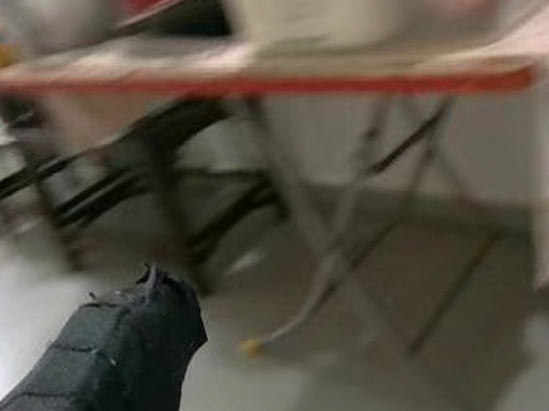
Between the point at x=163, y=346 and the point at x=30, y=50, how much farther out is the latter, in centimeters?
=> 94.9 cm
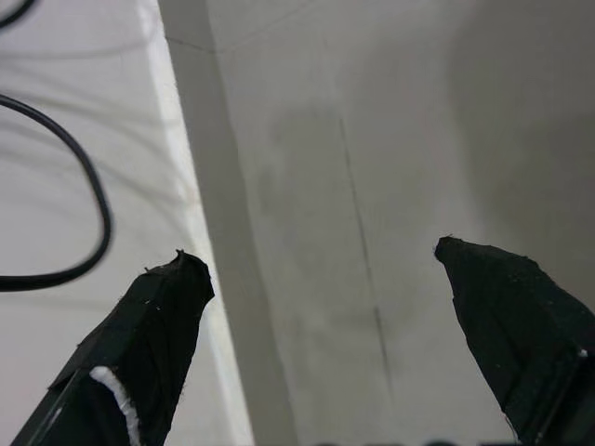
Between the point at x=495, y=373 and the point at x=132, y=209, how much farther out is the latter, in centimeters?
=> 31.3 cm
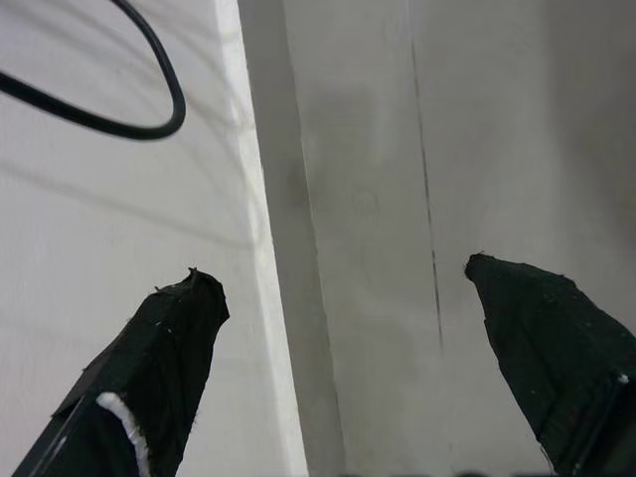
Between the point at x=134, y=416 and the point at x=35, y=391, how much farther out is the latter, in centimeters?
=> 19.4 cm
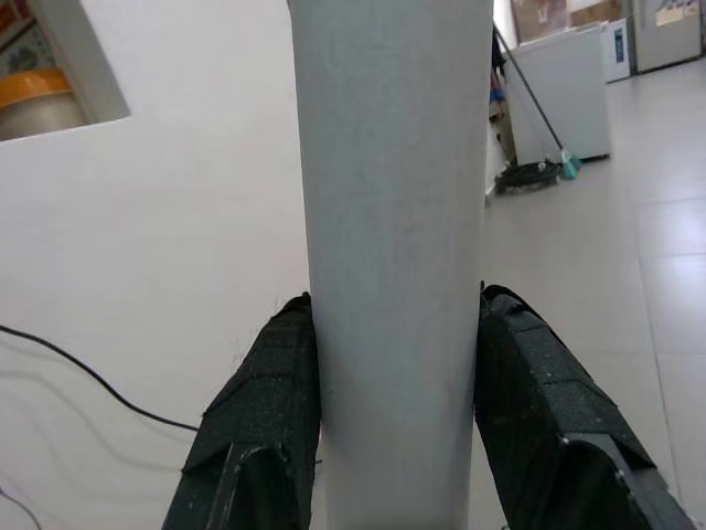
Between the point at x=437, y=493 and the point at x=54, y=94, how much farther out is the latter, in centimeters?
=> 69.0 cm
